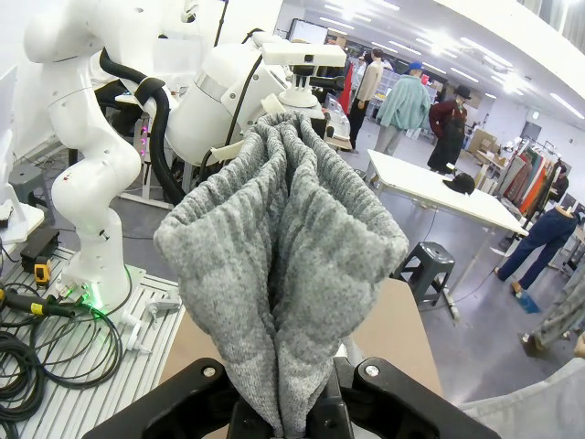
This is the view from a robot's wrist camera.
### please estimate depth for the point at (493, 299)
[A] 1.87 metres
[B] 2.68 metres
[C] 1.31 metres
[B] 2.68 metres

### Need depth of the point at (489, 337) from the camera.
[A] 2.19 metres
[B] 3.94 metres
[A] 2.19 metres

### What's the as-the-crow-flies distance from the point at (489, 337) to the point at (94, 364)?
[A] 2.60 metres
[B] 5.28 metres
[A] 2.60 metres

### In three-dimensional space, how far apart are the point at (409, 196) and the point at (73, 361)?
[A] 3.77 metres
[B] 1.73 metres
[B] 1.73 metres

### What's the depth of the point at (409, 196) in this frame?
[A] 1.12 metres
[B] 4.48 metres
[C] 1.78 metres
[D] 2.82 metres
[C] 1.78 metres

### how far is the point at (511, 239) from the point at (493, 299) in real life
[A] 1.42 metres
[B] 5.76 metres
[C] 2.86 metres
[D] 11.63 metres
[A] 1.42 metres

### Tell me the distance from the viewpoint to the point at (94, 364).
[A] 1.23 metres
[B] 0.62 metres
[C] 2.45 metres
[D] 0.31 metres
[B] 0.62 metres

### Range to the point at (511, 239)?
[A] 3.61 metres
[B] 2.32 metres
[A] 3.61 metres

